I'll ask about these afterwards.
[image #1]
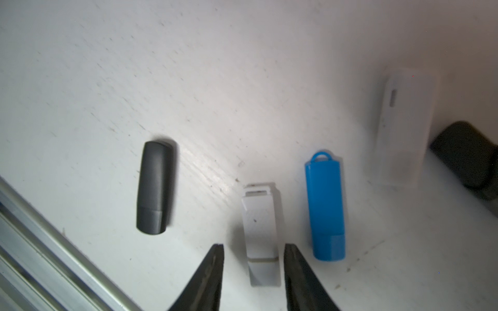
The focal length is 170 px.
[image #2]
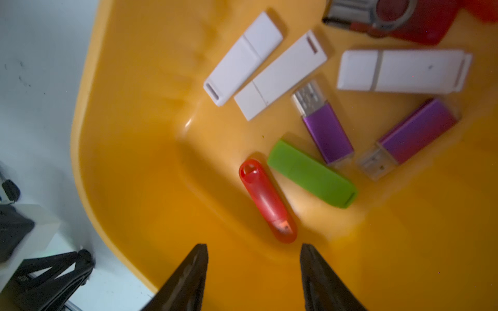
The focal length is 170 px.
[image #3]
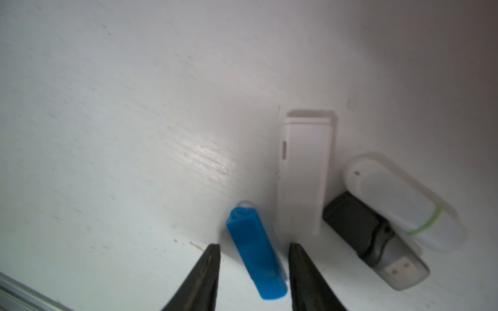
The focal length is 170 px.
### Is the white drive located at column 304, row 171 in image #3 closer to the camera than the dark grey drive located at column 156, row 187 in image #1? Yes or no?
yes

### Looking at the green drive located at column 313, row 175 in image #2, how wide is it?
about 0.8 inches

